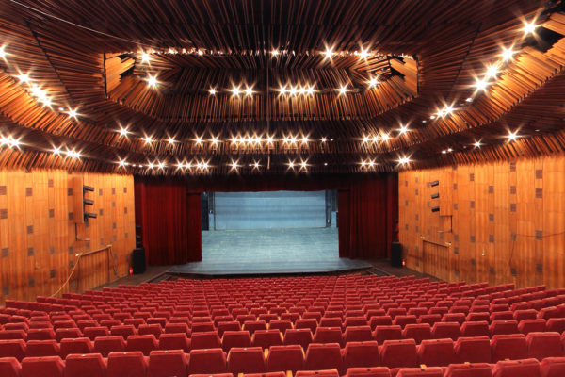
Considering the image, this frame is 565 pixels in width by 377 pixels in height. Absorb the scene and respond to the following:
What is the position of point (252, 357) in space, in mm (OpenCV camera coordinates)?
(-322, 1835, 3381)

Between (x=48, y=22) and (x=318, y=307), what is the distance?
6571 millimetres

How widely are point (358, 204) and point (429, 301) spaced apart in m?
11.8

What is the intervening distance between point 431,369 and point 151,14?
5.40 meters

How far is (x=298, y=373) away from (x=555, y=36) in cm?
651

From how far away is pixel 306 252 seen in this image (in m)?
18.8

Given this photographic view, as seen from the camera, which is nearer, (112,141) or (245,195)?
(112,141)

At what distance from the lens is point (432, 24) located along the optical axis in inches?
185

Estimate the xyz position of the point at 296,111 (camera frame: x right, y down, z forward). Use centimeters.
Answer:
(45, -253, 1027)

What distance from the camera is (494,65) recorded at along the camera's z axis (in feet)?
19.6

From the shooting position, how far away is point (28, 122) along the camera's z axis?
752 centimetres

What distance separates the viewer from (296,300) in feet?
24.7

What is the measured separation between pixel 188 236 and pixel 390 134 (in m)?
12.1

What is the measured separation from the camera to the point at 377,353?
3447 millimetres

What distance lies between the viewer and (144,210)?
16.9m

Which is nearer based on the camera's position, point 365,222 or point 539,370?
point 539,370

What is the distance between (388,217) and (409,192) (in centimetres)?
274

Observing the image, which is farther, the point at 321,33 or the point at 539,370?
the point at 321,33

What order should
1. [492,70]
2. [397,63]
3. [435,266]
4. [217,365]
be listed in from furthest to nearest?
[435,266] → [397,63] → [492,70] → [217,365]

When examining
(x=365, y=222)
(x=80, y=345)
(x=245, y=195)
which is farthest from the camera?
(x=245, y=195)

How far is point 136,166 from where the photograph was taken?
588 inches

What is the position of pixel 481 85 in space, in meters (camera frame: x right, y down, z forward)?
(4.30, -2.23, 6.73)

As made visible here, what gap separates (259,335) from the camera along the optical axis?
4266 millimetres
